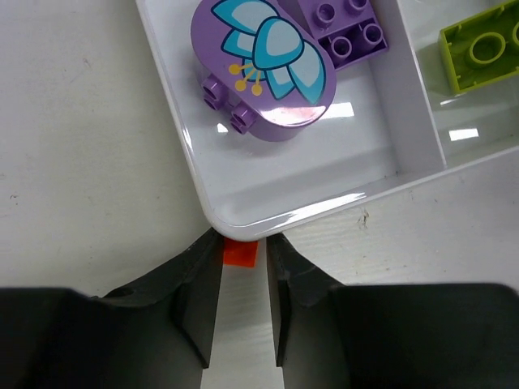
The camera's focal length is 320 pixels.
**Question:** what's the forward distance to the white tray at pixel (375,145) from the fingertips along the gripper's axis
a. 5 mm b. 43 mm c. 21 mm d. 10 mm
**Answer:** b

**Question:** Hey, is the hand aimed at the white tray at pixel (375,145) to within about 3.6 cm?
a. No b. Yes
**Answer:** a

